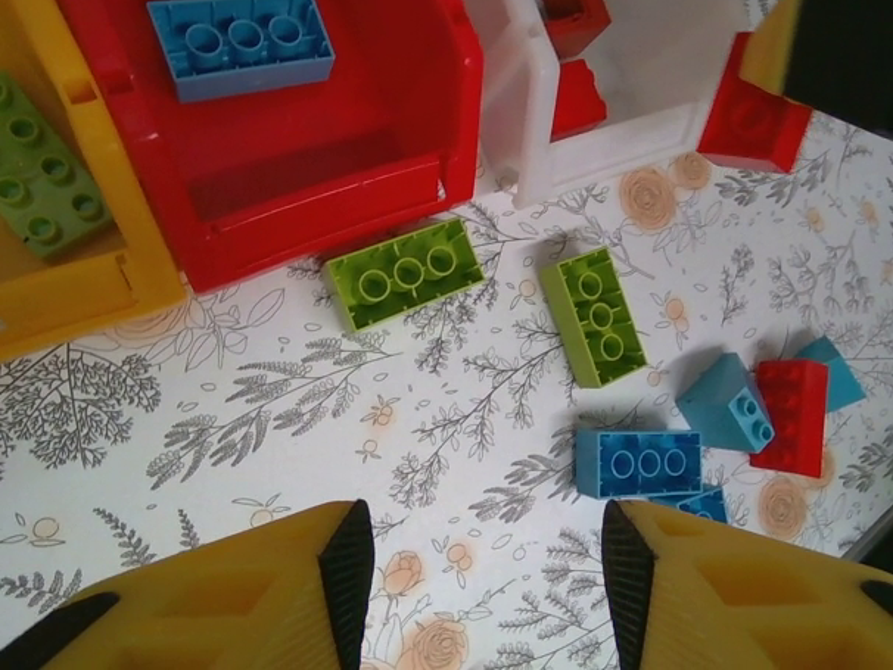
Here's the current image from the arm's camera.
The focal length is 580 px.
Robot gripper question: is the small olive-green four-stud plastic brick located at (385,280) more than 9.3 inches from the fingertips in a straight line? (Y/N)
N.

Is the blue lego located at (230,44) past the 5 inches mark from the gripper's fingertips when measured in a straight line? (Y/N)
Y.

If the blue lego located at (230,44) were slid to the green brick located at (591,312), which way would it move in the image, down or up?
Down.

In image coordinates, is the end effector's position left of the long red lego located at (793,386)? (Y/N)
Y.

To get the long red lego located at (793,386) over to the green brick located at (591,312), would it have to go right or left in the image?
Left.

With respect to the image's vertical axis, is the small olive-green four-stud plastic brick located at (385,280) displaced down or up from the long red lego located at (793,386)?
Up.

